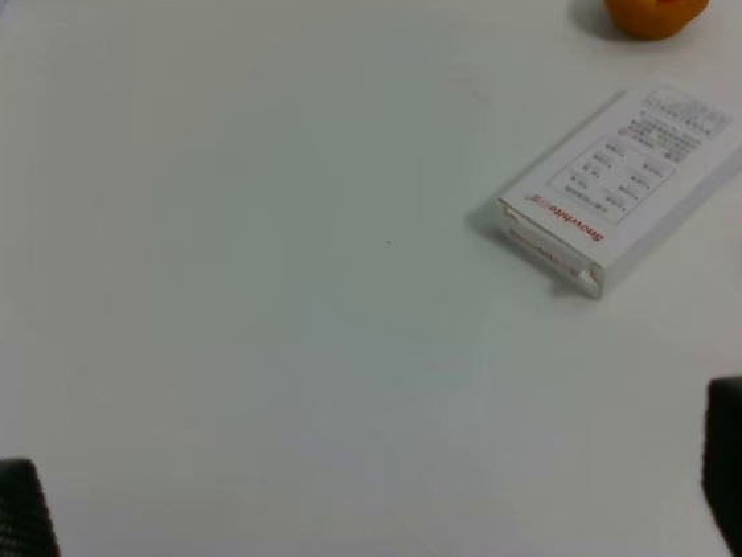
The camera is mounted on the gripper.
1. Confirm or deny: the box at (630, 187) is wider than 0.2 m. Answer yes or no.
No.
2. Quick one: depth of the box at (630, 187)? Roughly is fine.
About 0.46 m.
